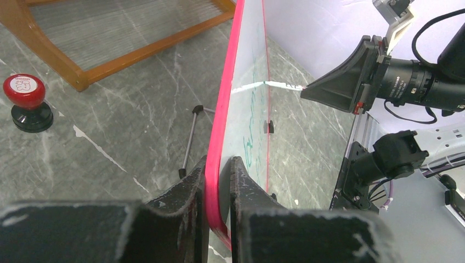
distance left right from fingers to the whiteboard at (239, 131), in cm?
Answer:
right by 1.1 cm
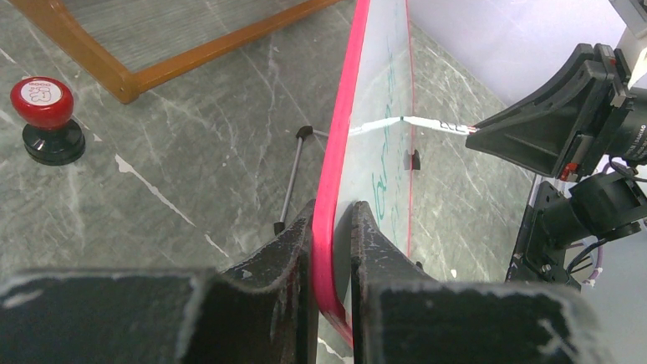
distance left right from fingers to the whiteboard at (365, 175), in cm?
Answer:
right by 1.1 cm
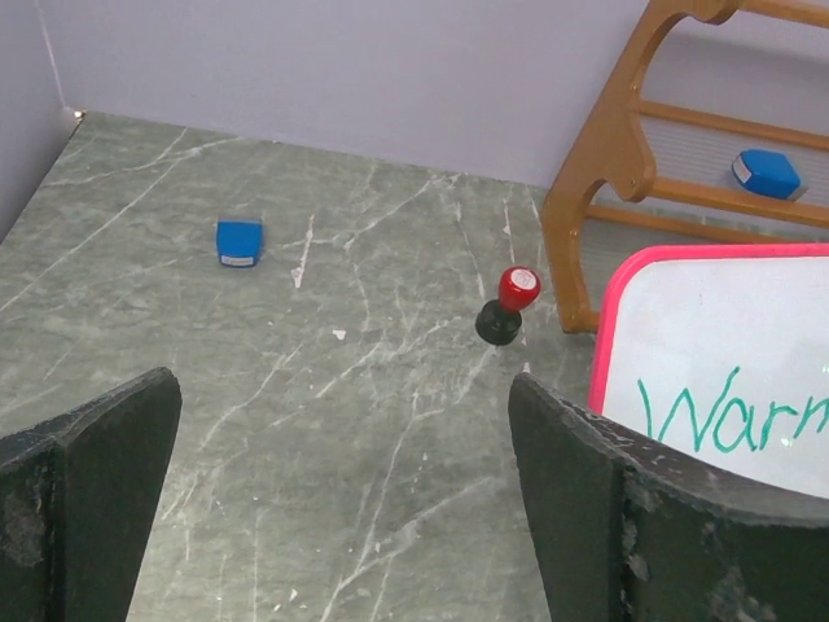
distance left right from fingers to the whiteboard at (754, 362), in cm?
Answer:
right by 19.9 cm
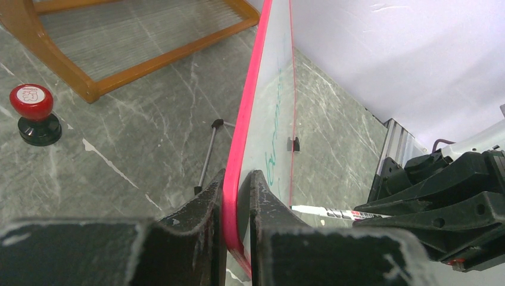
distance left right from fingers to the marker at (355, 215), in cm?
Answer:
right by 11.0 cm
